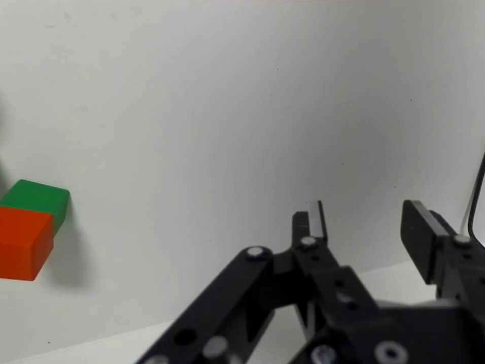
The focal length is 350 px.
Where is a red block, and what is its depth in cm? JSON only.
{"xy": [14, 241], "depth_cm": 32.9}
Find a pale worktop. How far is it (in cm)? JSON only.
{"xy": [203, 110], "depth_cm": 38.2}
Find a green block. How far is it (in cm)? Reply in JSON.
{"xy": [37, 196], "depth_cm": 38.3}
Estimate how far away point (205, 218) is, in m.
0.459
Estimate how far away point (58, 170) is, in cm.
39.6
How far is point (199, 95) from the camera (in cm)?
37.2
